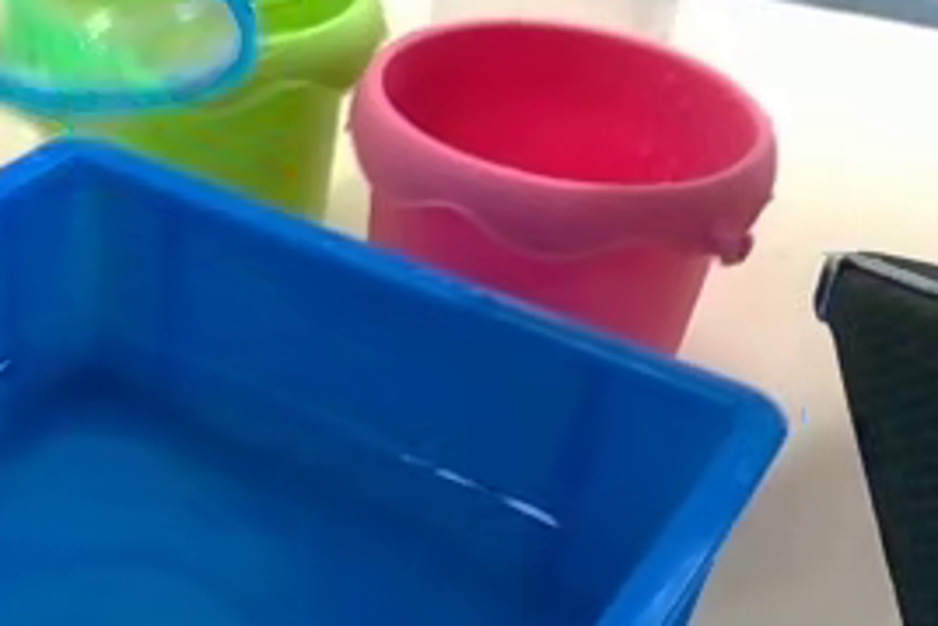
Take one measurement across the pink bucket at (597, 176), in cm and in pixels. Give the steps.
Physical span ≈ 10.4 cm
Opposite edges: (359, 91), (751, 231)
Span in the image = sqrt((751 - 359)^2 + (231 - 91)^2) = 416 px
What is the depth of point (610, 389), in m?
0.285
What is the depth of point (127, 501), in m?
0.335
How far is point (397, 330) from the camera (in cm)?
31.0
